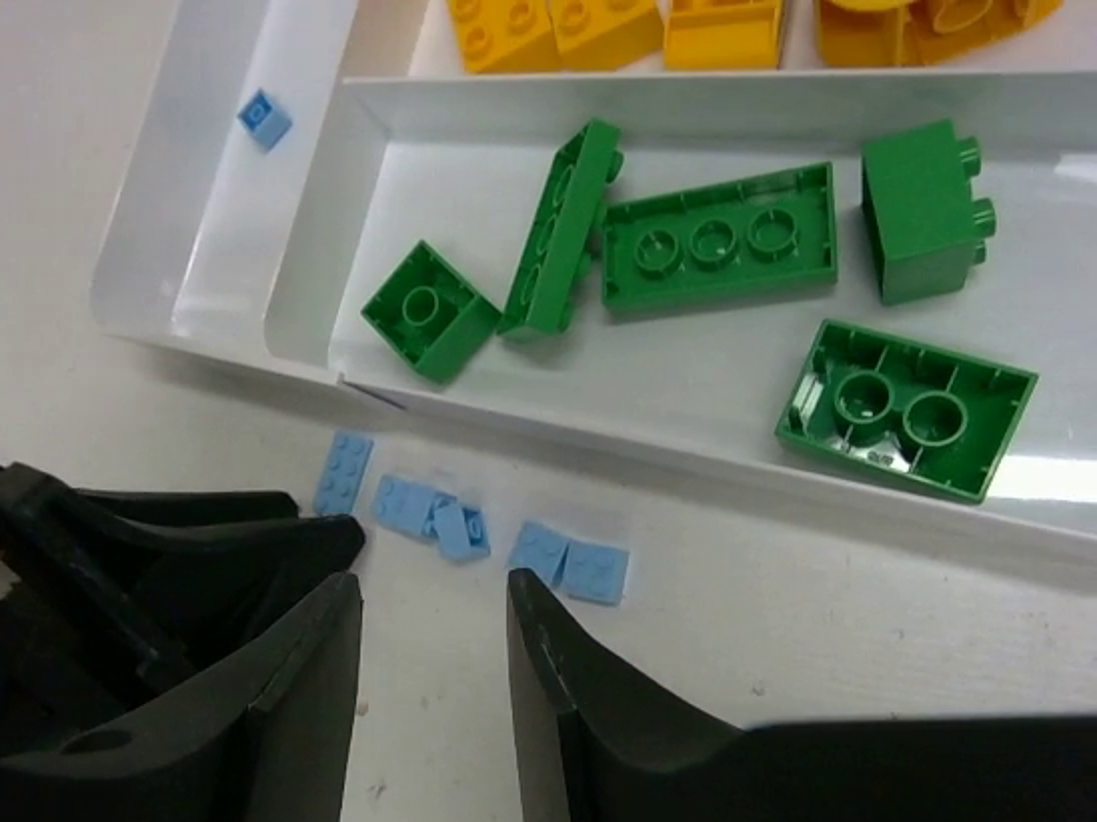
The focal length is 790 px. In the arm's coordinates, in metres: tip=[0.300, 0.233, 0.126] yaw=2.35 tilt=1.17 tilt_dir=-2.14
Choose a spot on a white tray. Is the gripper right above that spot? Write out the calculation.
White tray: pixel (441, 161)
Spot straight below the gripper: (606, 621)
Error right in the image ~ -0.047 m
Error up in the image ~ 0.164 m
Image right, in the arm's axes = (cos(yaw), sin(yaw)) = (cos(2.35), sin(2.35)) = (-0.703, 0.711)
Image up, in the arm's axes = (-sin(yaw), cos(yaw)) = (-0.711, -0.703)
Move = error right * image right + error up * image up = -0.047 * (-0.703, 0.711) + 0.164 * (-0.711, -0.703) = (-0.084, -0.149) m
Goal = tip + move = (0.300, 0.233) + (-0.084, -0.149) = (0.216, 0.084) m
Distance to move = sqrt((-0.084)**2 + (-0.149)**2) = 0.171 m
Lined up (within 0.02 m)? 0.171 >= 0.02, so no
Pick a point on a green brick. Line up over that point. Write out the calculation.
Green brick: pixel (921, 415)
Spot straight below the gripper: (606, 621)
Error right in the image ~ 0.089 m
Error up in the image ~ 0.043 m
Image right, in the arm's axes = (cos(yaw), sin(yaw)) = (cos(2.35), sin(2.35)) = (-0.703, 0.711)
Image up, in the arm's axes = (-sin(yaw), cos(yaw)) = (-0.711, -0.703)
Move = error right * image right + error up * image up = 0.089 * (-0.703, 0.711) + 0.043 * (-0.711, -0.703) = (-0.093, 0.033) m
Goal = tip + move = (0.300, 0.233) + (-0.093, 0.033) = (0.207, 0.266) m
Distance to move = sqrt((-0.093)**2 + 0.033**2) = 0.099 m
Lined up to begin with (within 0.02 m)? 0.099 >= 0.02, so no
